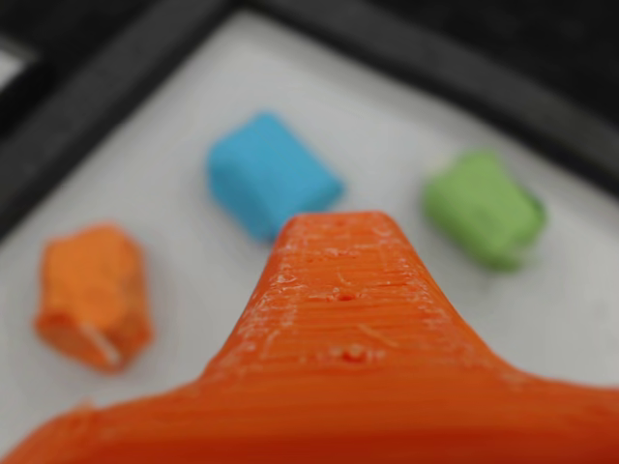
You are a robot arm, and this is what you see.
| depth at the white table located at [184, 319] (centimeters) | 27 |
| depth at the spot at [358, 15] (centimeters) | 32 |
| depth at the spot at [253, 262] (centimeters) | 30 |
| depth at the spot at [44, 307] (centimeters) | 25 |
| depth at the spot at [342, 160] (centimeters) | 30 |
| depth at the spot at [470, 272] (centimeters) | 28 |
